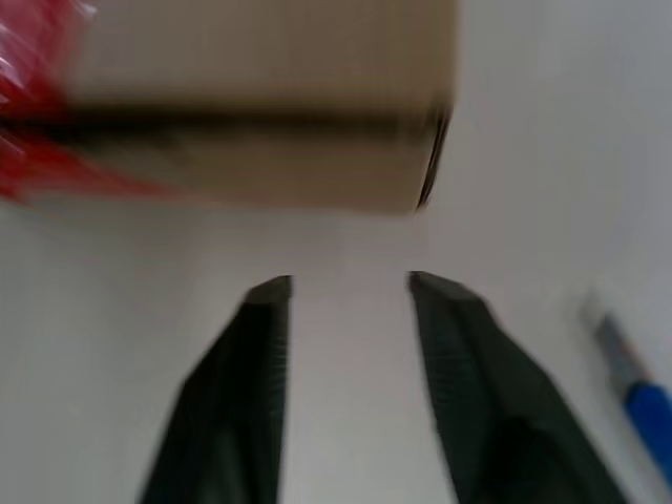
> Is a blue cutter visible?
Yes
